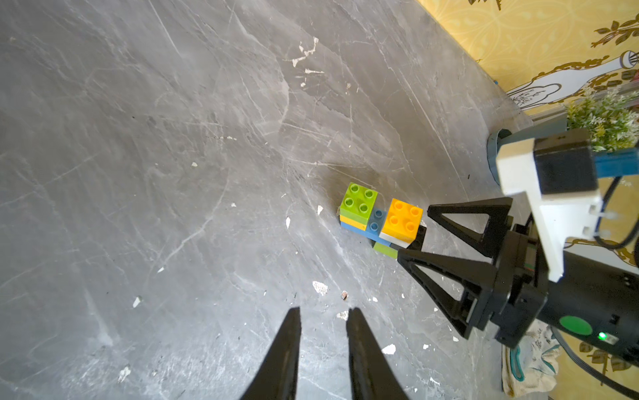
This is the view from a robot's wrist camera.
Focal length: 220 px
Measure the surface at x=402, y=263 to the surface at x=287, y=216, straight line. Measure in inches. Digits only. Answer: 5.1
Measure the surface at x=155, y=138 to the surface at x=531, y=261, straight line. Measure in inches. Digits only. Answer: 12.5
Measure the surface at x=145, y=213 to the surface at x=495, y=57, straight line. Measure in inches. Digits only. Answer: 30.5
